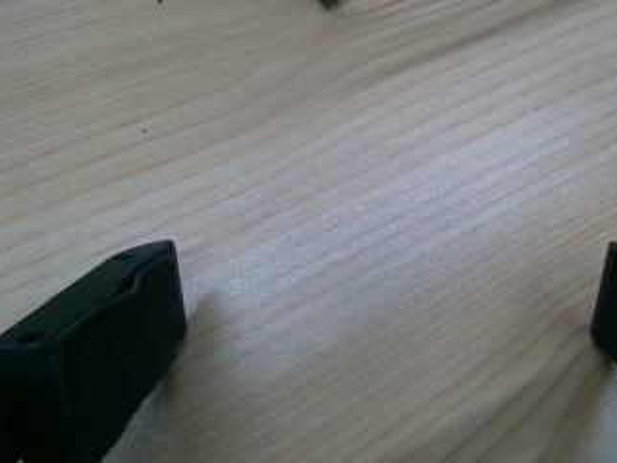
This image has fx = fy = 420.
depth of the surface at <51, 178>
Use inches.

roughly 4.8 inches

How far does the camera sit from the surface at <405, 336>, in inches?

roughly 3.7 inches

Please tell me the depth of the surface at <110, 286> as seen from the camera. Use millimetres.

roughly 70 millimetres

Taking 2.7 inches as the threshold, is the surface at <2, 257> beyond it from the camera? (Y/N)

Y

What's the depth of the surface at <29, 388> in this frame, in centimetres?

roughly 5.9 centimetres

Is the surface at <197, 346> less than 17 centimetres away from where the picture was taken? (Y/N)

Y

